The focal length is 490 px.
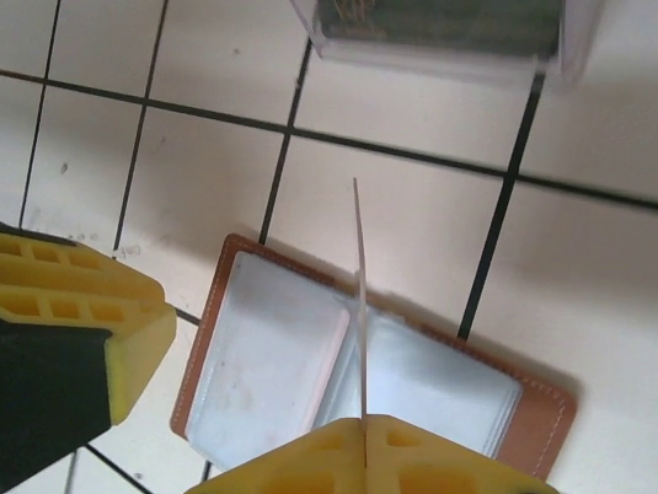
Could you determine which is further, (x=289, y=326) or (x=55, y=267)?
(x=289, y=326)

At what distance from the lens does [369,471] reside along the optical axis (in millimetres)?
68

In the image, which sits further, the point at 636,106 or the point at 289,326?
the point at 289,326

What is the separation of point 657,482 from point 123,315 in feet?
0.57

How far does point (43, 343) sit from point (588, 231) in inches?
6.45

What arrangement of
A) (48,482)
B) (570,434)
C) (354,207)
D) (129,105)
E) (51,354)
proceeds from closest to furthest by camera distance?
(51,354) < (570,434) < (354,207) < (129,105) < (48,482)

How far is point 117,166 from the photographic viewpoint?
281 mm

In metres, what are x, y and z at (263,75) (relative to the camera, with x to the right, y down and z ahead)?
(-0.030, -0.079, 0.228)

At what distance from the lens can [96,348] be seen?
13.9cm

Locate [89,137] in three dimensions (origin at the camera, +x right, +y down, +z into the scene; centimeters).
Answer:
(-14.1, -6.5, 29.5)

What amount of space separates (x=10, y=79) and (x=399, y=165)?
0.983ft

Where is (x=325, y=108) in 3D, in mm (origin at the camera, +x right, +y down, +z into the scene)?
(-1, -59, 209)

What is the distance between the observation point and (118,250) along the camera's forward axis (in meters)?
0.28

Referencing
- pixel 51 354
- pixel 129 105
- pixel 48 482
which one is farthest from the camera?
pixel 48 482

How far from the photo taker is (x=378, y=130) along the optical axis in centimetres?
19.6

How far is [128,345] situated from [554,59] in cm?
15.9

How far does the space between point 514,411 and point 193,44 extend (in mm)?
225

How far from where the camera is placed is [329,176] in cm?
20.7

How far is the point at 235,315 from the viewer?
21.7 cm

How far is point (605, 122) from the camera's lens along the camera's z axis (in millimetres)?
153

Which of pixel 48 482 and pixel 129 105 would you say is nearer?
pixel 129 105

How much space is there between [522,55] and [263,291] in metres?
0.13

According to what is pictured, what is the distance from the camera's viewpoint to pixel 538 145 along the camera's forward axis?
6.43 inches
